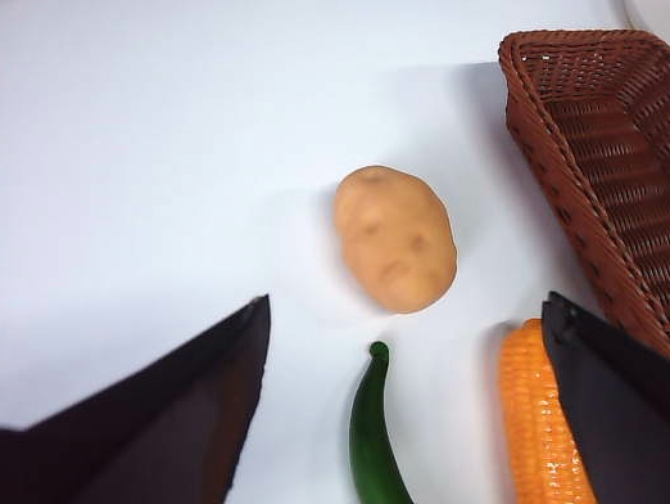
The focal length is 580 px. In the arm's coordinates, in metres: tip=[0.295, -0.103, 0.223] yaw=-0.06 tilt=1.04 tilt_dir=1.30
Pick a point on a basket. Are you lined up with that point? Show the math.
Basket: pixel (629, 181)
Spot straight below the gripper: (265, 488)
Gap right in the picture ≈ 0.257 m
Gap up in the picture ≈ 0.238 m
Picture right, in the arm's axes = (cos(yaw), sin(yaw)) = (cos(-0.06), sin(-0.06)) = (0.998, -0.060)
Picture up, in the arm's axes = (-sin(yaw), cos(yaw)) = (0.060, 0.998)
Move = gap right × picture right + gap up × picture up = 0.257 × (0.998, -0.060) + 0.238 × (0.060, 0.998) = (0.271, 0.222) m
New position = tip + move = (0.295, -0.103) + (0.271, 0.222) = (0.566, 0.119) m
Length of the move = √(0.271² + 0.222²) = 0.350 m
Lined up (within 0.02 m)? 0.350 ≥ 0.02, so no
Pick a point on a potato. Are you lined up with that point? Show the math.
Potato: pixel (394, 237)
Spot straight below the gripper: (265, 488)
Gap right in the picture ≈ 0.041 m
Gap up in the picture ≈ 0.113 m
Picture right, in the arm's axes = (cos(yaw), sin(yaw)) = (cos(-0.06), sin(-0.06)) = (0.998, -0.060)
Picture up, in the arm's axes = (-sin(yaw), cos(yaw)) = (0.060, 0.998)
Move = gap right × picture right + gap up × picture up = 0.041 × (0.998, -0.060) + 0.113 × (0.060, 0.998) = (0.048, 0.110) m
New position = tip + move = (0.295, -0.103) + (0.048, 0.110) = (0.343, 0.007) m
Length of the move = √(0.048² + 0.110²) = 0.120 m
Lined up (within 0.02 m)? 0.120 ≥ 0.02, so no
